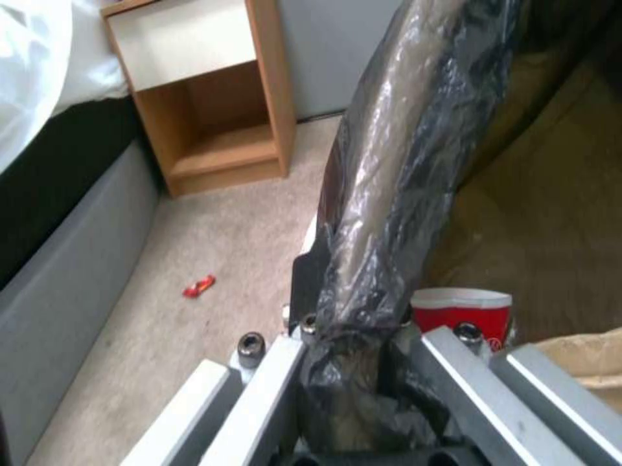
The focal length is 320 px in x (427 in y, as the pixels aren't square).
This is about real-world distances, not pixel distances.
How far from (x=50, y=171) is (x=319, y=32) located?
31.56 inches

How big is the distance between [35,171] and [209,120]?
2.057 feet

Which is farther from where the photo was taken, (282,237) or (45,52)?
(282,237)

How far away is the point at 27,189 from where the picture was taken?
59.0cm

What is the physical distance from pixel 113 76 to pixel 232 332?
59.2cm

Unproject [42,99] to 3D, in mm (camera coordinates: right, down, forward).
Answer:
(-466, -178, 546)

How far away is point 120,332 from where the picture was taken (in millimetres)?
697

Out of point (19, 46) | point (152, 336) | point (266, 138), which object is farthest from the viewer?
point (266, 138)

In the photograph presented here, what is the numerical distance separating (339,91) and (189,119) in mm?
544

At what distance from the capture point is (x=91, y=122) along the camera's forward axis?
0.736 m

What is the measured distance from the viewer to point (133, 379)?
0.609m

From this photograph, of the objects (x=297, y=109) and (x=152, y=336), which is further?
(x=297, y=109)

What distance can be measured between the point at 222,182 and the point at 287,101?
0.956 ft

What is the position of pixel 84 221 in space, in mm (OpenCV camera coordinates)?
(-484, -22, 674)

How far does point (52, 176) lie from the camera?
63.6 cm

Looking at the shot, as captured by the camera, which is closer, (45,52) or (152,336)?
(45,52)

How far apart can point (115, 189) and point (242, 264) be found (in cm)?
34.0

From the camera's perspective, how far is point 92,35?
2.442ft

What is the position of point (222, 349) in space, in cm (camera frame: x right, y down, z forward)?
(-17.0, 16.8, 61.5)

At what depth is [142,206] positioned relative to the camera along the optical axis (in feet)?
2.804

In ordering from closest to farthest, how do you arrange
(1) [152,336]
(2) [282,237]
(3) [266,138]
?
(1) [152,336]
(2) [282,237]
(3) [266,138]

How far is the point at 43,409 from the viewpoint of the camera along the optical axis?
0.569 metres

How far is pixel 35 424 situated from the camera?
0.555 metres
